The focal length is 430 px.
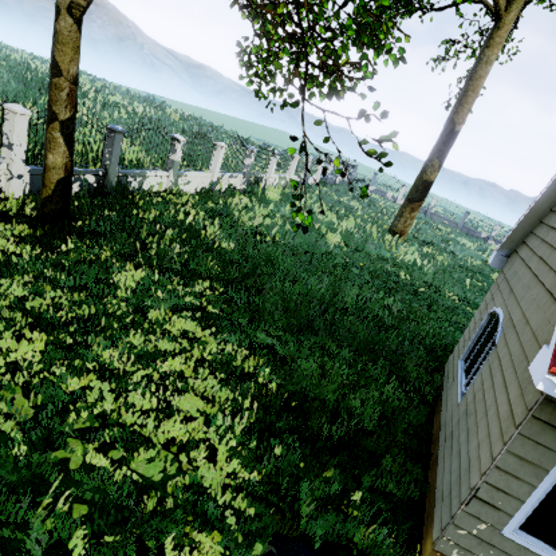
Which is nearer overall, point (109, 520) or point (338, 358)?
point (109, 520)

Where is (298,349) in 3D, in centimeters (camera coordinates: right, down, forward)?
(45, 154, 898)

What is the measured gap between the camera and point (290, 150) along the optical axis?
5.63 m

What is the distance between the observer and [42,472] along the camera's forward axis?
196 inches

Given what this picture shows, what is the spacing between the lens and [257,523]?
4.88 m

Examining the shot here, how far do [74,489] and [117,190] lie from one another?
11878mm

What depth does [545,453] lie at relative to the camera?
14.2 ft

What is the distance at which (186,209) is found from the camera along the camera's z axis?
52.8 feet

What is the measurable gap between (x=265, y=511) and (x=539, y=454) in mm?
3261

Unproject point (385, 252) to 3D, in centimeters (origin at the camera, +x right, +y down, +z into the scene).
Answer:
(520, -113, 2047)

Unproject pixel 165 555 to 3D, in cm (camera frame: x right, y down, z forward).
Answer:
(-120, 298, 439)

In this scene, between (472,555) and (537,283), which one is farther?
(537,283)

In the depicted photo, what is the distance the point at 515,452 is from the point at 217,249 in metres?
10.4

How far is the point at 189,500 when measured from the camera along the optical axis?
16.4 feet

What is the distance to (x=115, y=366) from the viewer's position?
22.2 feet

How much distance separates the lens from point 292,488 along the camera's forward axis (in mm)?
5587

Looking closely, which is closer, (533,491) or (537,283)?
(533,491)

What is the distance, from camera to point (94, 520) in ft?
14.9

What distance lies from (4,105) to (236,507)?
10.6 metres

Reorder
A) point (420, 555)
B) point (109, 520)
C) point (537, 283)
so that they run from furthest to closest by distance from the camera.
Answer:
point (537, 283) > point (420, 555) > point (109, 520)

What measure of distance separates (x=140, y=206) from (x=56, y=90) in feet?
17.2

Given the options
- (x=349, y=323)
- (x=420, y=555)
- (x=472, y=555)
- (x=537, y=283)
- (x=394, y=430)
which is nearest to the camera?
(x=472, y=555)

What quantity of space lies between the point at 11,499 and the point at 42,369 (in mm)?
2074
